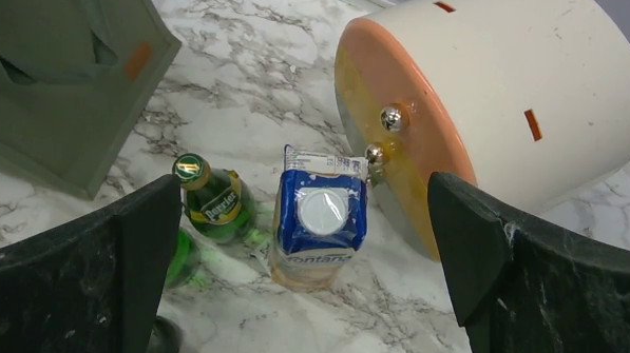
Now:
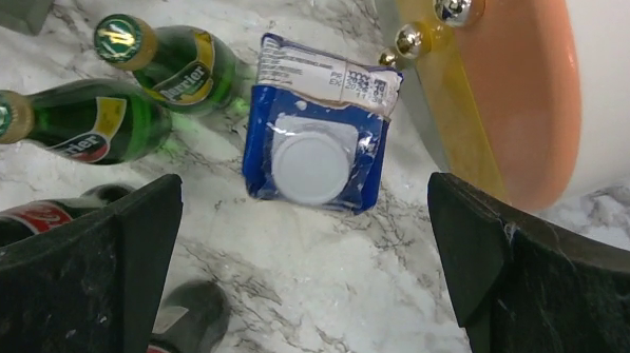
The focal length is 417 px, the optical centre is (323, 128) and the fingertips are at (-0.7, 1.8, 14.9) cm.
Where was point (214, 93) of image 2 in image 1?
[239, 217]
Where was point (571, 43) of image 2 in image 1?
[454, 128]
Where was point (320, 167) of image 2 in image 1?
[328, 210]
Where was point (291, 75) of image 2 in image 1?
[304, 163]
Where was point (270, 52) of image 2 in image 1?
[291, 153]
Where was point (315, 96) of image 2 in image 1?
[319, 172]
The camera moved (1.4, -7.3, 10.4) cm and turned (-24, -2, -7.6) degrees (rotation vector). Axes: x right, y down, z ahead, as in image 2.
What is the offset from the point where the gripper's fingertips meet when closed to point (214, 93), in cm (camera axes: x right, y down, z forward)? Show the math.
In image 1: (239, 217)
Lens distortion: small
With the camera's turn undone = (239, 217) rotated by (24, 2, 7.6) degrees = (255, 29)
Shift in y = 29 - 93 = -64 px
Pixels from centre = 29 - 128 = -99 px
Depth = (focal length * move down - pixels from centre * move ahead) / shift = (417 * (-7.3) - (-99) * 10.4) / (-64) = (-3044.1 - (-1029.6)) / (-64) = -2014.5 / (-64) = 31.5 cm
Right of the camera = (x - centre x) * depth / focal length = (214 - 323) * 31.5 / 417 = -8.2 cm
Down from the camera = (y - centre y) * depth / focal length = (93 - 128) * 31.5 / 417 = -2.6 cm
From the fingertips = (right, down, depth) - fingertips = (-8.2, -2.6, 31.5) - (-0.7, 1.8, 14.9) = (-7.5, -4.4, 16.6) cm
Between the fingers? no
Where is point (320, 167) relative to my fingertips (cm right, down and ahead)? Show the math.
In image 1: (328, 210)
Lens distortion: small
With the camera's turn undone = (328, 210) rotated by (24, 2, 7.6) degrees = (344, 34)
Shift in y = 34 - 167 = -133 px
Pixels from centre = 34 - 128 = -94 px
Depth = (focal length * move down - pixels from centre * move ahead) / shift = (417 * (-7.3) - (-94) * 10.4) / (-133) = (-3044.1 - (-977.6)) / (-133) = -2066.5 / (-133) = 15.5 cm
Right of the camera = (x - centre x) * depth / focal length = (320 - 323) * 15.5 / 417 = -0.1 cm
Down from the camera = (y - centre y) * depth / focal length = (167 - 128) * 15.5 / 417 = 1.4 cm
From the fingertips = (right, down, depth) - fingertips = (-0.1, 1.4, 15.5) - (-0.7, 1.8, 14.9) = (0.6, -0.4, 0.6) cm
Between the fingers? maybe
